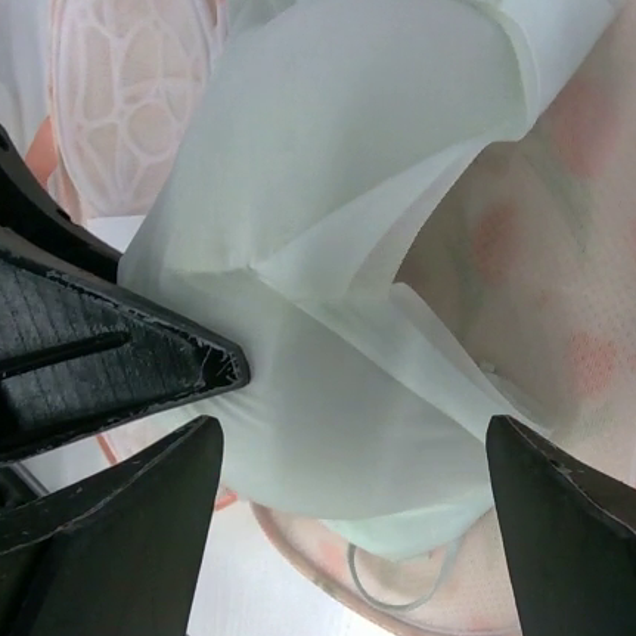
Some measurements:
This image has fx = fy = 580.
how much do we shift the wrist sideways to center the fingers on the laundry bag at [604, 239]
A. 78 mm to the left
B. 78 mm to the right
B
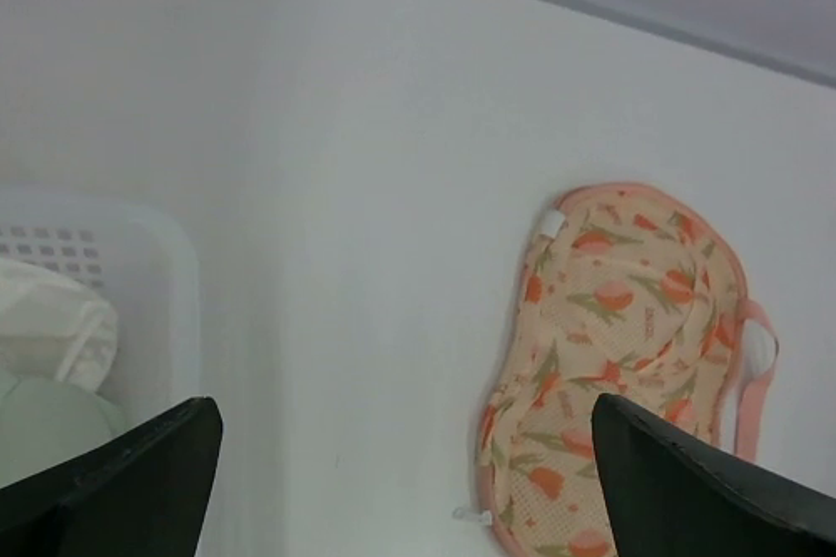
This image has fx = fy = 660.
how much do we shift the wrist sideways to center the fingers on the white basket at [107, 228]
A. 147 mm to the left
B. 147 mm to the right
A
